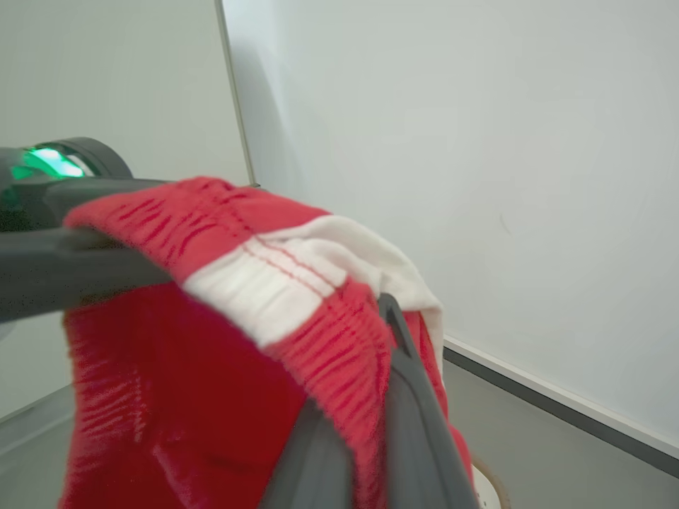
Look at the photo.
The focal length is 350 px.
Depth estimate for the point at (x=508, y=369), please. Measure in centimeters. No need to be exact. Around 67 cm.
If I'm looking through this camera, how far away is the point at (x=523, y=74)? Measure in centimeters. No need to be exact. 48 cm.
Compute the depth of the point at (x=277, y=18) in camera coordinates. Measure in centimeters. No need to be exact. 84 cm or so.
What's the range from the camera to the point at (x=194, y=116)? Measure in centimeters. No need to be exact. About 70 cm from the camera.
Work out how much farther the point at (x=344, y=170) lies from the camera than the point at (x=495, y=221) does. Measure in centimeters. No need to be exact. 27 cm.
